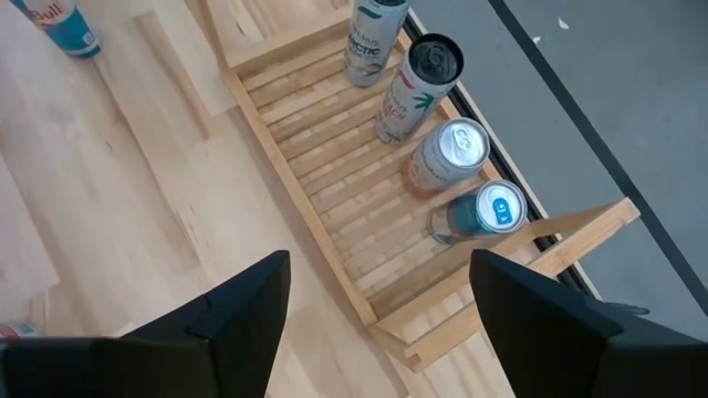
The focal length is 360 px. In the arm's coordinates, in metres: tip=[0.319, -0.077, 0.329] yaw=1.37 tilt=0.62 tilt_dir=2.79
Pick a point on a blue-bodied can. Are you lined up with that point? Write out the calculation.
Blue-bodied can: at (482, 215)
Where the gripper would land, going straight down: (329, 286)
Offset right in the picture ~ 0.137 m
Offset up in the picture ~ 0.064 m
Picture right, in the arm's axes = (cos(yaw), sin(yaw)) = (cos(1.37), sin(1.37)) = (0.199, 0.980)
Picture up, in the arm's axes = (-sin(yaw), cos(yaw)) = (-0.980, 0.199)
Move = offset right * picture right + offset up * picture up = 0.137 * (0.199, 0.980) + 0.064 * (-0.980, 0.199) = (-0.035, 0.147) m
New position = tip + move = (0.319, -0.077) + (-0.035, 0.147) = (0.284, 0.070) m
Length of the move = sqrt((-0.035)**2 + 0.147**2) = 0.151 m
Lined up (within 0.02 m)? 0.151 >= 0.02, so no
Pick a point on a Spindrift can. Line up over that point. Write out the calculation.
Spindrift can: at (431, 65)
Where the gripper would land, going straight down: (329, 286)
Offset right in the picture ~ 0.086 m
Offset up in the picture ~ 0.202 m
Picture right, in the arm's axes = (cos(yaw), sin(yaw)) = (cos(1.37), sin(1.37)) = (0.199, 0.980)
Picture up, in the arm's axes = (-sin(yaw), cos(yaw)) = (-0.980, 0.199)
Move = offset right * picture right + offset up * picture up = 0.086 * (0.199, 0.980) + 0.202 * (-0.980, 0.199) = (-0.181, 0.124) m
New position = tip + move = (0.319, -0.077) + (-0.181, 0.124) = (0.138, 0.047) m
Length of the move = sqrt((-0.181)**2 + 0.124**2) = 0.219 m
Lined up before the move (within 0.02 m)? 0.219 >= 0.02, so no
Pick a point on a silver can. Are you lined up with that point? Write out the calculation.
Silver can: at (367, 62)
Where the gripper would land, going straight down: (329, 286)
Offset right in the picture ~ 0.039 m
Offset up in the picture ~ 0.265 m
Picture right, in the arm's axes = (cos(yaw), sin(yaw)) = (cos(1.37), sin(1.37)) = (0.199, 0.980)
Picture up, in the arm's axes = (-sin(yaw), cos(yaw)) = (-0.980, 0.199)
Move = offset right * picture right + offset up * picture up = 0.039 * (0.199, 0.980) + 0.265 * (-0.980, 0.199) = (-0.252, 0.091) m
New position = tip + move = (0.319, -0.077) + (-0.252, 0.091) = (0.067, 0.014) m
Length of the move = sqrt((-0.252)**2 + 0.091**2) = 0.268 m
Lined up (within 0.02 m)? 0.268 >= 0.02, so no
